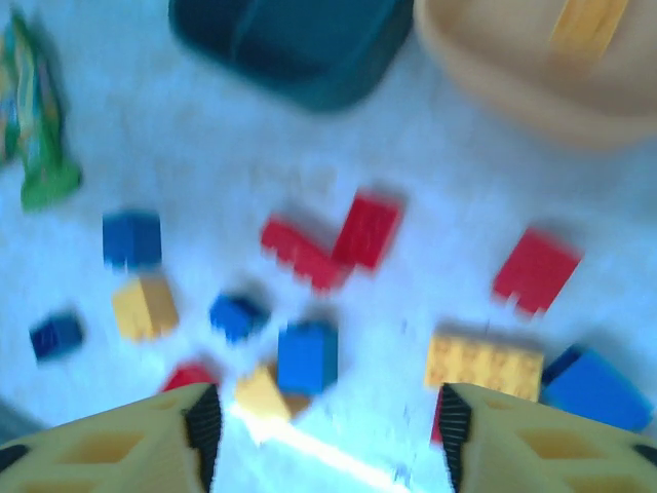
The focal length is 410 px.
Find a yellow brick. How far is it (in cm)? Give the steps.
Location: (145, 308)
Endpoints: (136, 281), (152, 338)
Apparent size = sqrt((152 - 136)**2 + (338 - 281)**2) = 59 px
Real size ~ 4.6 cm
Distance from the camera = focal length * real size / apparent size = 410 * 4.6 / 59 = 32.0 cm
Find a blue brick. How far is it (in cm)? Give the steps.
Location: (309, 344)
Endpoints: (307, 323), (307, 395)
Apparent size = 395 - 323 = 72 px
Real size ~ 4.6 cm
Distance from the camera = focal length * real size / apparent size = 410 * 4.6 / 72 = 26.2 cm
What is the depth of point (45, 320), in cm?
35.0
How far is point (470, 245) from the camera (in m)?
0.264
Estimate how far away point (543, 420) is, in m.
0.071
